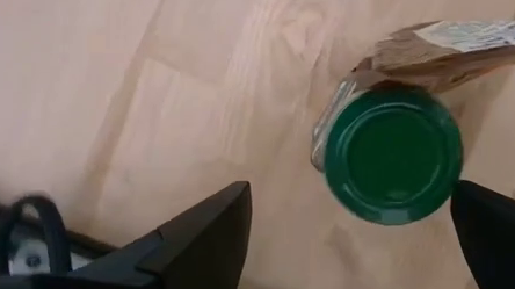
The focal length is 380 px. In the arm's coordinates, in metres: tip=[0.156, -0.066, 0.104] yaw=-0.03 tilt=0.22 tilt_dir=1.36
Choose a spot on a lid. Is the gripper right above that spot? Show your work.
Lid: pixel (393, 150)
Going straight down, the gripper lands at: (345, 195)
Gap right in the image ≈ 0.014 m
Gap up in the image ≈ 0.014 m
Image right, in the arm's axes = (cos(yaw), sin(yaw)) = (cos(-0.03), sin(-0.03)) = (1.000, -0.030)
Image up, in the arm's axes = (-sin(yaw), cos(yaw)) = (0.030, 1.000)
Move = gap right × image right + gap up × image up = 0.014 × (1.000, -0.030) + 0.014 × (0.030, 1.000) = (0.014, 0.014) m
New position = tip + move = (0.156, -0.066) + (0.014, 0.014) = (0.170, -0.052) m
Length of the move = √(0.014² + 0.014²) = 0.01980 m
Lined up (within 0.02 m)? 0.01980 < 0.02, so yes
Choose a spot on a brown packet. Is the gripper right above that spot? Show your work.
Brown packet: pixel (434, 55)
Going straight down, the gripper lands at: (345, 195)
Gap right in the image ≈ 0.028 m
Gap up in the image ≈ 0.043 m
Image right, in the arm's axes = (cos(yaw), sin(yaw)) = (cos(-0.03), sin(-0.03)) = (1.000, -0.030)
Image up, in the arm's axes = (-sin(yaw), cos(yaw)) = (0.030, 1.000)
Move = gap right × image right + gap up × image up = 0.028 × (1.000, -0.030) + 0.043 × (0.030, 1.000) = (0.029, 0.042) m
New position = tip + move = (0.156, -0.066) + (0.029, 0.042) = (0.185, -0.024) m
Length of the move = √(0.029² + 0.042²) = 0.051 m
Lined up (within 0.02 m)? 0.051 ≥ 0.02, so no
